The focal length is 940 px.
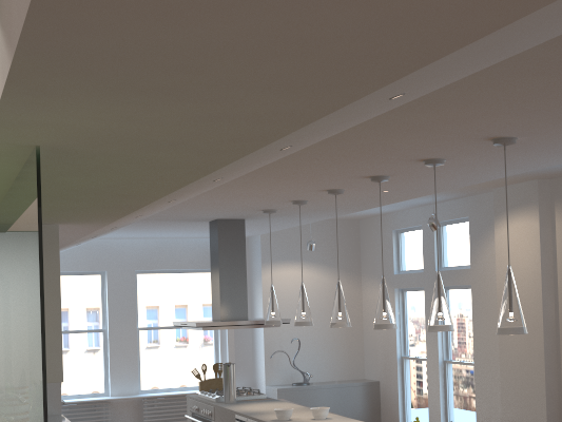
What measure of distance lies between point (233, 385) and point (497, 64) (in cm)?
566

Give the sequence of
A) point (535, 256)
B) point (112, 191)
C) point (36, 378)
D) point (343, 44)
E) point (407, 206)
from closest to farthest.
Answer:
point (343, 44), point (36, 378), point (112, 191), point (535, 256), point (407, 206)

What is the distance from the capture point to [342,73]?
7.17 ft

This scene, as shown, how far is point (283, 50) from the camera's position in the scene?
1.97m

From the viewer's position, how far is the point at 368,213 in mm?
10765

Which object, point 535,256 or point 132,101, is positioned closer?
point 132,101

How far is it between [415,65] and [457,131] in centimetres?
241

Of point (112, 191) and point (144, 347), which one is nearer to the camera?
point (112, 191)

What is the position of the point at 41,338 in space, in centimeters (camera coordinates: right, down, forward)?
(-76, 40, 299)

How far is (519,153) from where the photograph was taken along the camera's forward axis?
5.24 meters

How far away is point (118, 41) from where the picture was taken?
189 centimetres

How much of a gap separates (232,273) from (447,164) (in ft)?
12.0

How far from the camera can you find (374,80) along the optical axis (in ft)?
7.44

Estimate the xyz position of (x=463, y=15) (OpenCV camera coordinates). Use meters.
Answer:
(0.34, -0.36, 1.76)

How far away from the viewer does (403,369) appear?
10627mm

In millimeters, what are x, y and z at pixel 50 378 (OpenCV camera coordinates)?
(-1426, 1035, 5800)

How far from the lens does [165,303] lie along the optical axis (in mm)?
11398

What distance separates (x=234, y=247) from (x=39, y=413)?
578 cm

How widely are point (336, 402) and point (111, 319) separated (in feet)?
9.27

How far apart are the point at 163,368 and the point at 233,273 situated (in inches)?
116

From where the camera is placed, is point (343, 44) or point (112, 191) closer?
point (343, 44)

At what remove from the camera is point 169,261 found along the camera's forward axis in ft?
37.2

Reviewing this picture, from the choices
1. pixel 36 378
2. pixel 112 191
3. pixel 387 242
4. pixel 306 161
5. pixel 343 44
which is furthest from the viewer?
pixel 387 242
